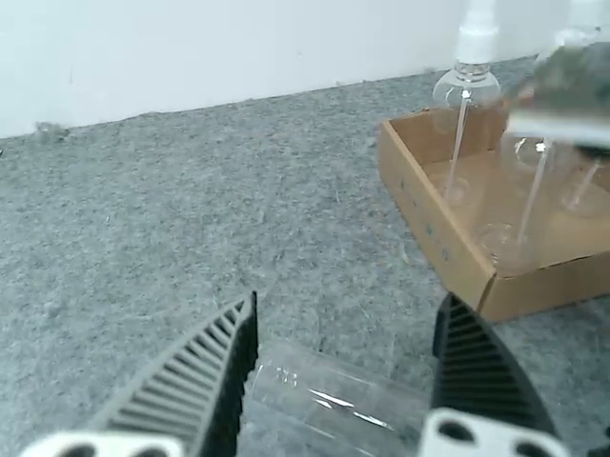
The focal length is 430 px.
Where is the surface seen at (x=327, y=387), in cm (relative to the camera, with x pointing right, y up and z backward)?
(1.3, -8.6, -23.4)

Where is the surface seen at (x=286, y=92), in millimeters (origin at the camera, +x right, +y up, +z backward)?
(-19, 144, -454)

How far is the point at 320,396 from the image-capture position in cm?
23.1

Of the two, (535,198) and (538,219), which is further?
(538,219)

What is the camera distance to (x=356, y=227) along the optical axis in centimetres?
31.4

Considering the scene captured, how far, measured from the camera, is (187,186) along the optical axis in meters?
0.36

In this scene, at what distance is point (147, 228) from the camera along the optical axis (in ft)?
1.08

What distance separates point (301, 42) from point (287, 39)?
14 mm

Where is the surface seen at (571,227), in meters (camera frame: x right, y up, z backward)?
(0.183, 0.002, -0.296)

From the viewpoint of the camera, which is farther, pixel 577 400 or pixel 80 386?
pixel 80 386

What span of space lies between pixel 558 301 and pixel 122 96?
1.355ft

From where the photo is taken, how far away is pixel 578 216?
30.2cm

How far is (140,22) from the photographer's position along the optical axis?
0.39m

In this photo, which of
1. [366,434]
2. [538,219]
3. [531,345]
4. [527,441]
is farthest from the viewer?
[538,219]

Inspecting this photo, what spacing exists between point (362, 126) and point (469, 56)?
0.532 feet

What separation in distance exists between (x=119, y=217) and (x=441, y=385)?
1.018 feet

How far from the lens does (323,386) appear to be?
9.24 inches

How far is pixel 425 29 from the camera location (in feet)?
1.42

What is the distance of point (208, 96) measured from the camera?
0.44 meters

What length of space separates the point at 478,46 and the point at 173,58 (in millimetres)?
289

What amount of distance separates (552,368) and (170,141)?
13.89 inches

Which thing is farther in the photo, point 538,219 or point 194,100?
point 194,100

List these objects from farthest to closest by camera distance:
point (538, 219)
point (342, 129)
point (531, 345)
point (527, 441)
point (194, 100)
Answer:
point (194, 100) → point (342, 129) → point (538, 219) → point (531, 345) → point (527, 441)
